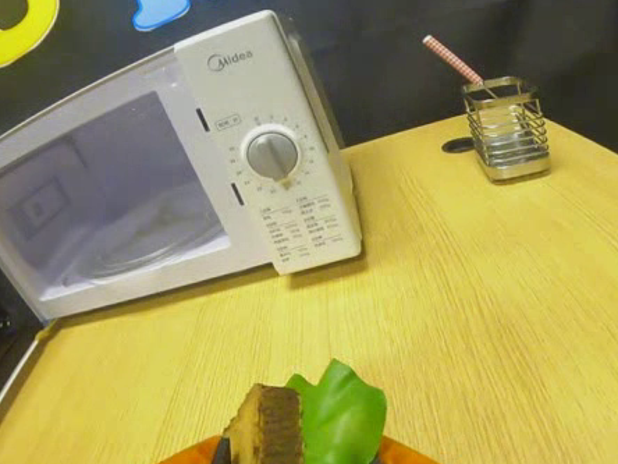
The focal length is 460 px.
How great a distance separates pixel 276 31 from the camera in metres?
0.306

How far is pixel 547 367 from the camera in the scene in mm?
229

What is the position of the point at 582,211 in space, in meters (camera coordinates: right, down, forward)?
(0.262, -0.027, 0.382)

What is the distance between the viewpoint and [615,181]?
1.349 ft

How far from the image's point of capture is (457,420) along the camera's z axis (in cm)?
21.3

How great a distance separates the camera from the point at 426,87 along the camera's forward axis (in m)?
0.737

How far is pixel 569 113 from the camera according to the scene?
0.697 metres

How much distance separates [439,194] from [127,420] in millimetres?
408

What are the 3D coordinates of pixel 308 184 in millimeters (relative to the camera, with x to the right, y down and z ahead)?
(0, -44, 369)

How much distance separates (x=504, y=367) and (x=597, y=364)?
5.8 cm

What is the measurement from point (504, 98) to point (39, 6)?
832 millimetres

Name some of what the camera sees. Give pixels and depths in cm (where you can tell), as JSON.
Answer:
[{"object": "small wire holder", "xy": [507, 131]}, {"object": "wooden table", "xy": [575, 354], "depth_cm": 23.0}, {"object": "microwave", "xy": [284, 159], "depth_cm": 35.4}]

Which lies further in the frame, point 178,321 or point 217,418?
point 178,321

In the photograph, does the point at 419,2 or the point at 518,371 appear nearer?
the point at 518,371

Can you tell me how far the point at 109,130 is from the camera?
0.377 metres

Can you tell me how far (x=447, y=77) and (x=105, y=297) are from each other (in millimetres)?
661

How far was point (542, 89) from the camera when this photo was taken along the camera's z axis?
0.694 metres
